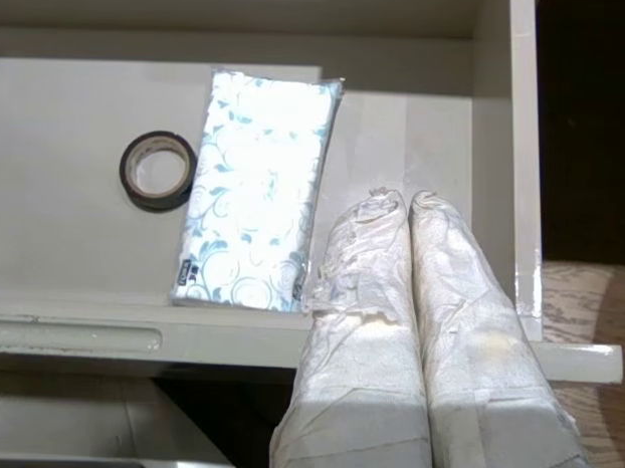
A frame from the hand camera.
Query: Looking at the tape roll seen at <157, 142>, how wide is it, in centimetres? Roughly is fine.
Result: 6 centimetres
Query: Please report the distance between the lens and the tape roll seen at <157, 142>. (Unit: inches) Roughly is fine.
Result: 22 inches.
